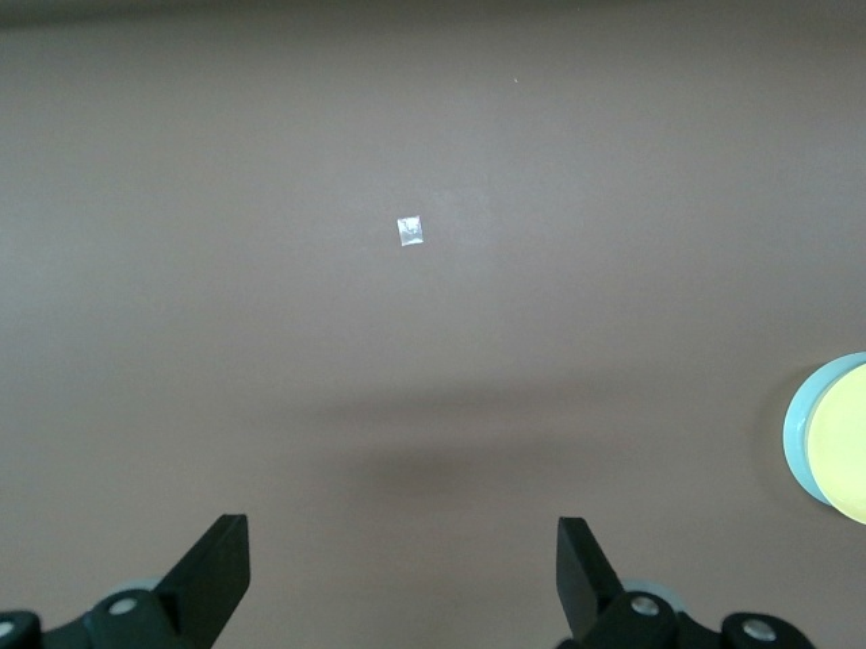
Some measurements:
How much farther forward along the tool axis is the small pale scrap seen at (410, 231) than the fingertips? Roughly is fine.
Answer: 42 cm
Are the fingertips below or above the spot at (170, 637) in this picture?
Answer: above
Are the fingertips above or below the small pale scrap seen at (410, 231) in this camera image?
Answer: below
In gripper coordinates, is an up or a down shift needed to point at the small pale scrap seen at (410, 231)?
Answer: up
